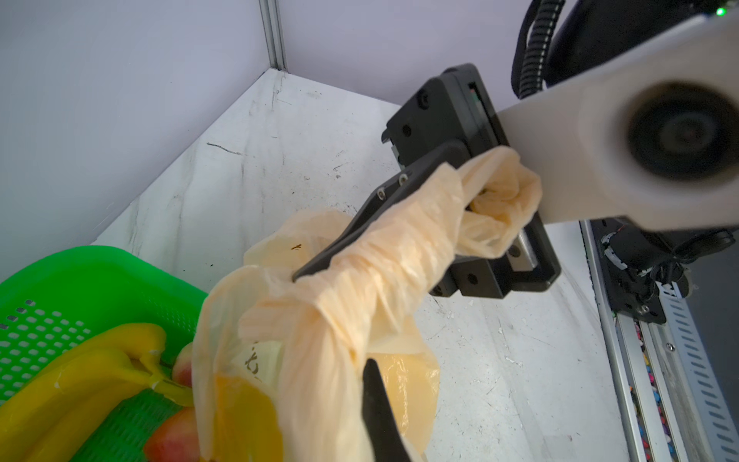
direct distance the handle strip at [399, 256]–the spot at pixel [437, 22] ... 0.617 metres
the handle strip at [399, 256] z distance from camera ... 0.072 metres
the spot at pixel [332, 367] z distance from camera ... 0.062 metres
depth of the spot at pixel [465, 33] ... 0.523 metres
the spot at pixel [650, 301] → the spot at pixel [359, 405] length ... 0.529 metres
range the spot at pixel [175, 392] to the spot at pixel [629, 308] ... 0.566 metres
